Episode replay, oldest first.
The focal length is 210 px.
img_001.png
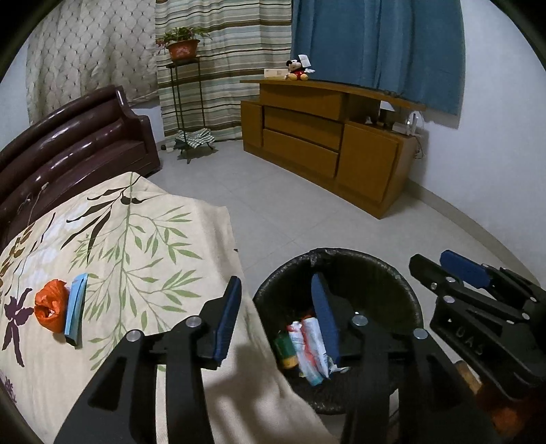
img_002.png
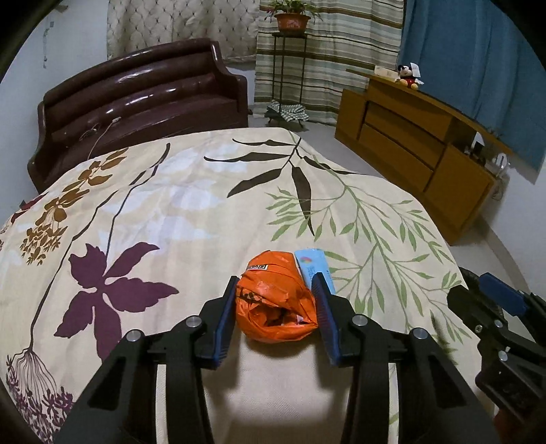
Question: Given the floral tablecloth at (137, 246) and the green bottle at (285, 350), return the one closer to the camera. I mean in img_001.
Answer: the floral tablecloth

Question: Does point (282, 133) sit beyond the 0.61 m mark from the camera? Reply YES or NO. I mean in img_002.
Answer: NO

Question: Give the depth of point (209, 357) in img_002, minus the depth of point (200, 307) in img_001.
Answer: -0.080 m

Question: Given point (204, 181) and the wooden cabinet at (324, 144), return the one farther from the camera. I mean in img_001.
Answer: point (204, 181)

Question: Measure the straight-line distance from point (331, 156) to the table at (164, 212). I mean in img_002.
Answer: 1.512 m

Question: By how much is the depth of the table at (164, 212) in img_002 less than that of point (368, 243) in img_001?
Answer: 0.819 m

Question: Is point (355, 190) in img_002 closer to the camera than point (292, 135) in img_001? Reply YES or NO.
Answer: YES

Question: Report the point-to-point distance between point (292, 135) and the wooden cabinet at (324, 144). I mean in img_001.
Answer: 0.267 m

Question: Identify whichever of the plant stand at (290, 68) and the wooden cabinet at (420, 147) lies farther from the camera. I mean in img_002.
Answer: the plant stand

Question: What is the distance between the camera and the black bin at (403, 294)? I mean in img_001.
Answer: 0.261 m

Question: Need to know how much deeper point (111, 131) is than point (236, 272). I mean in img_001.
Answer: 1.137 m

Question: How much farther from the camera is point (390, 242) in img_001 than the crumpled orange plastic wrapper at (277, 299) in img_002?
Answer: 0.906 m

